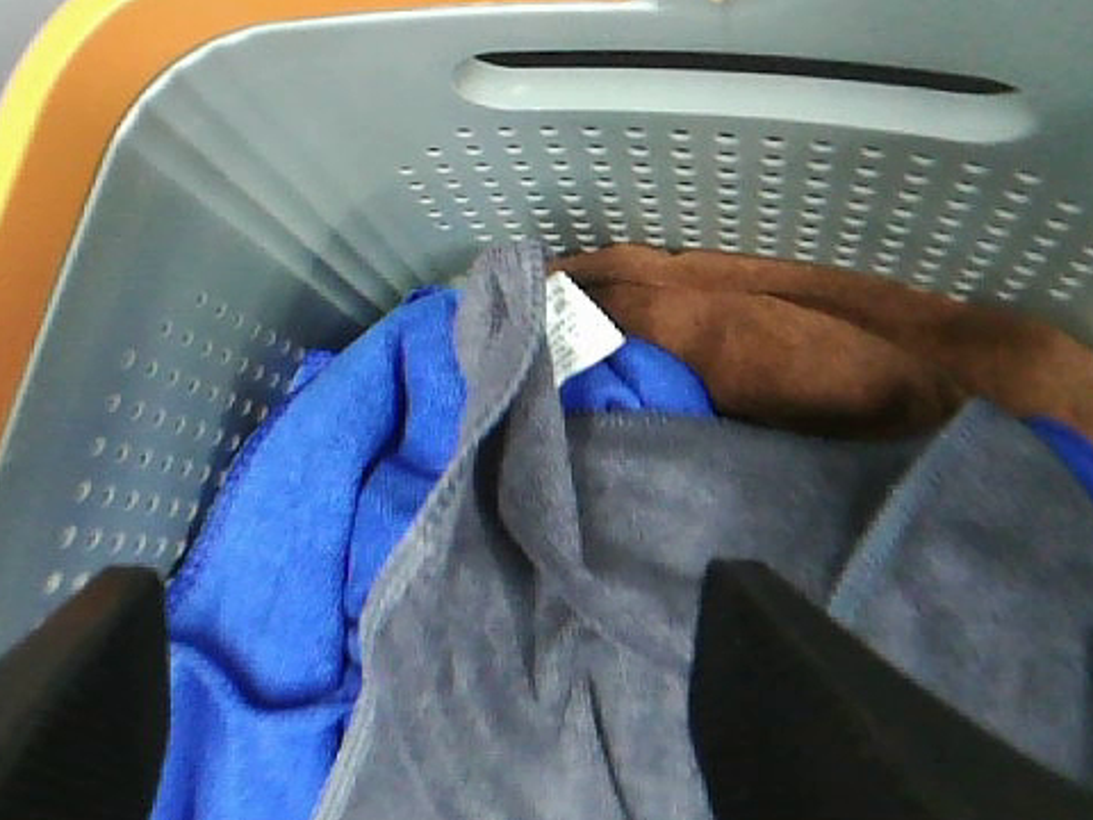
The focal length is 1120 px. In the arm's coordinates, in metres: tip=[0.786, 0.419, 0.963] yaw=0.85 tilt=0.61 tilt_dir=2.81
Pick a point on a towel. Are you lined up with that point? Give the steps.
Towel: pixel (613, 604)
Spot straight below the gripper: (564, 608)
Error right in the picture: about 0.011 m
Error up in the picture: about 0.001 m
Picture right, in the arm's axes = (cos(yaw), sin(yaw)) = (cos(0.85), sin(0.85)) = (0.660, 0.751)
Picture up, in the arm's axes = (-sin(yaw), cos(yaw)) = (-0.751, 0.660)
Move = error right * picture right + error up * picture up = 0.011 * (0.660, 0.751) + 0.001 * (-0.751, 0.660) = (0.007, 0.009) m
Goal = tip + move = (0.786, 0.419) + (0.007, 0.009) = (0.793, 0.428) m
Length of the move = sqrt(0.007^2 + 0.009^2) = 0.011 m
Lined up (within 0.02 m)? 0.011 < 0.02, so yes
